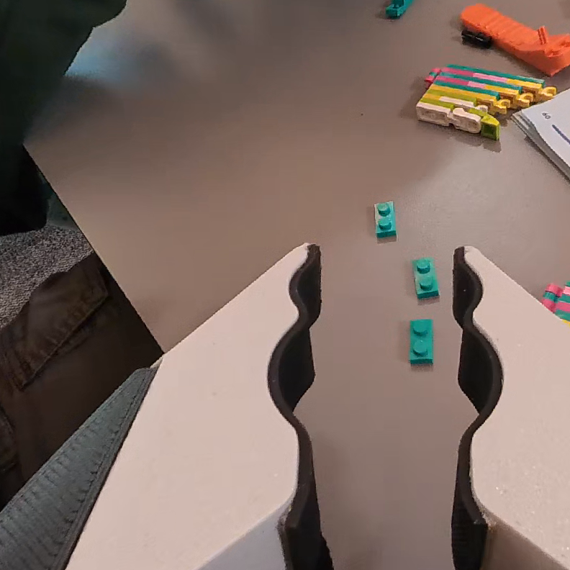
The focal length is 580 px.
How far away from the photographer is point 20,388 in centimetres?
35.4

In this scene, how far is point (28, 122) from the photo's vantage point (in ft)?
1.195

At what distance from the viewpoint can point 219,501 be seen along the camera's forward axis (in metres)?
0.074

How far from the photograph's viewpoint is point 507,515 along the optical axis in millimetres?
66

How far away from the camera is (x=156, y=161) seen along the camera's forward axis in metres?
0.305

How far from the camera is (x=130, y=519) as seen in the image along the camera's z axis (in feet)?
0.244

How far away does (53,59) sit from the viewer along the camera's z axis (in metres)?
0.353

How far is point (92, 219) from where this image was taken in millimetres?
295
